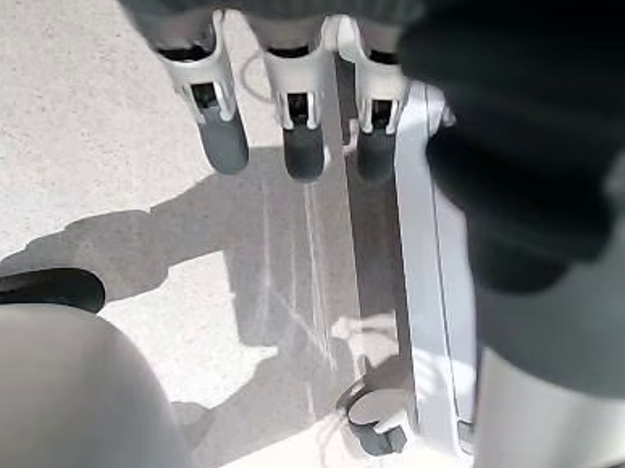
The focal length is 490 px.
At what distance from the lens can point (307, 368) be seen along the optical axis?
0.740m

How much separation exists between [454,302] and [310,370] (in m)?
0.283

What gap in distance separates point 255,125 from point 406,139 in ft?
0.759

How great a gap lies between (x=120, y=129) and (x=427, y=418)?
54.0 cm

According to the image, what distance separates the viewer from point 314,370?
0.744 metres

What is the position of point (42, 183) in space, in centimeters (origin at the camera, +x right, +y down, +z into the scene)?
(-32.3, -5.7, 63.1)

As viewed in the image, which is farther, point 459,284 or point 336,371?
point 336,371

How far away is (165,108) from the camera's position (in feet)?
2.276

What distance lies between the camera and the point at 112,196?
2.165 feet

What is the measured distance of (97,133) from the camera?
0.661 meters

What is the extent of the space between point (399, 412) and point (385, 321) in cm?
16.4

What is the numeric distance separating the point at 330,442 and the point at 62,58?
24.95 inches

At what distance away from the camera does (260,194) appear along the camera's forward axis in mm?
734

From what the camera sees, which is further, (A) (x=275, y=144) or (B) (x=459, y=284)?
(A) (x=275, y=144)

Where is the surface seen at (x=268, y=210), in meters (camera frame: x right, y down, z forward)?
(-0.062, -0.033, 0.737)

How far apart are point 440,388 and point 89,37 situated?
1.995 feet

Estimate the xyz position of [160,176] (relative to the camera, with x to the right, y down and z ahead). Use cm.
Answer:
(-19.9, -7.3, 68.4)

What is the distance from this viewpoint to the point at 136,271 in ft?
2.153

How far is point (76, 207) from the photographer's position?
643mm

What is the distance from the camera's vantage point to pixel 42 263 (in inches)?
24.20
